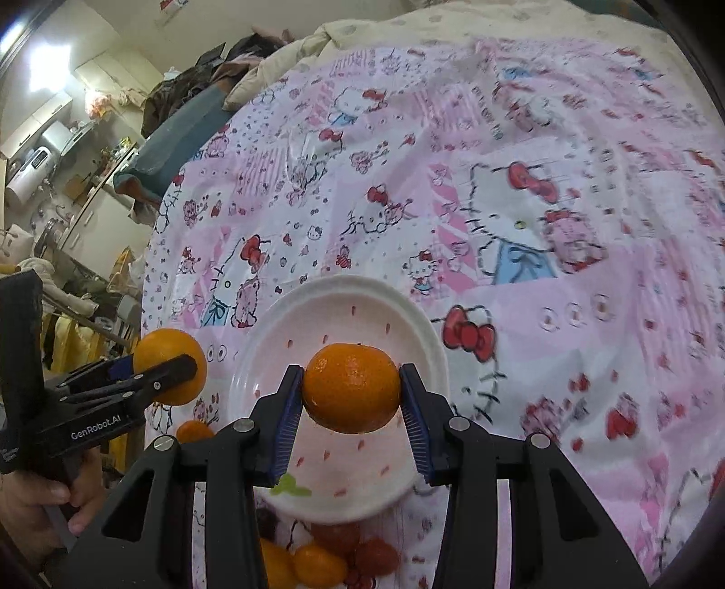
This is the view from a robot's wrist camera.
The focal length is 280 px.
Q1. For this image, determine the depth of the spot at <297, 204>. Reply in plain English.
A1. Relative to the camera, the spot at <297, 204> sits at a depth of 13 inches.

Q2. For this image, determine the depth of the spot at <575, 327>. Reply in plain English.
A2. Relative to the camera, the spot at <575, 327> sits at a depth of 6 inches.

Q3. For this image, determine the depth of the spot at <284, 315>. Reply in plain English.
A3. Relative to the camera, the spot at <284, 315> sits at a depth of 10 inches.

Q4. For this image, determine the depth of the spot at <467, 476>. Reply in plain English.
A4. Relative to the camera, the spot at <467, 476> sits at a depth of 2 inches.

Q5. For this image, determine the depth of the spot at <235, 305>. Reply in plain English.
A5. Relative to the camera, the spot at <235, 305> sits at a depth of 12 inches.

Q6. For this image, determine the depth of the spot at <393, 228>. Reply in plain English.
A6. Relative to the camera, the spot at <393, 228> sits at a depth of 10 inches.

